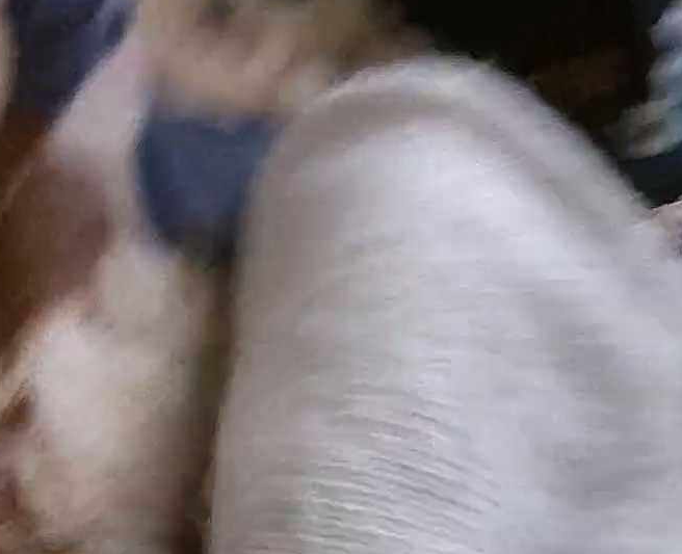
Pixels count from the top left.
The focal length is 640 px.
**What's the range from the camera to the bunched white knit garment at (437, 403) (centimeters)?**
9.5

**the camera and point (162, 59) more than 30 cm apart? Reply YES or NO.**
NO.

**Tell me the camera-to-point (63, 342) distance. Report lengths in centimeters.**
11.8

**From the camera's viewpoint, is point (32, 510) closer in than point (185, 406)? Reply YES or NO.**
YES.

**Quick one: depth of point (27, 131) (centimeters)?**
12.1

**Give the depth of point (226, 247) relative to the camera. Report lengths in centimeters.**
14.9

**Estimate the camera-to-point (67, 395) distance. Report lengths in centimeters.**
11.4

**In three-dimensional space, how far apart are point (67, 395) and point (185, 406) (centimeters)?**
2.7

